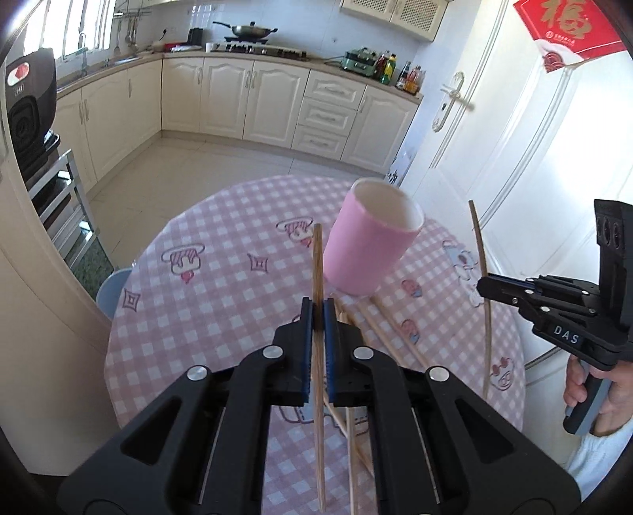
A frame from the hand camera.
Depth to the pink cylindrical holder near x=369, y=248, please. 22.4 cm.
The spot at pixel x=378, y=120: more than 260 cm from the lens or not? Nope.
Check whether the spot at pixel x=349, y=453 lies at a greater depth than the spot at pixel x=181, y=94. Nope.
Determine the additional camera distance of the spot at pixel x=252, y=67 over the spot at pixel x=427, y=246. 96.4 cm.
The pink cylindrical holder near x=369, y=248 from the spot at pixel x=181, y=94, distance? 205.2 cm.
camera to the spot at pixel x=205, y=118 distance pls 162.9 cm.
